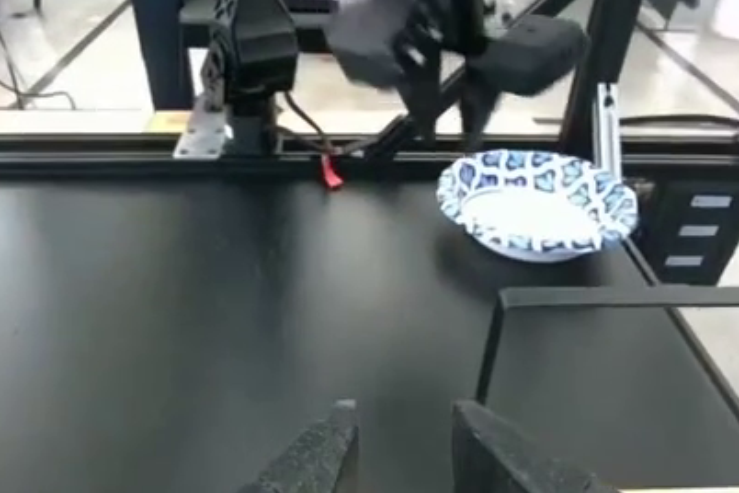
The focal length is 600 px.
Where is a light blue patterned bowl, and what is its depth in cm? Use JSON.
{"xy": [541, 205], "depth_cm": 60.6}
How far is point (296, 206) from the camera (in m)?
0.61
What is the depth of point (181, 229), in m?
0.57
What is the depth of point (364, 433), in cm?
39.8
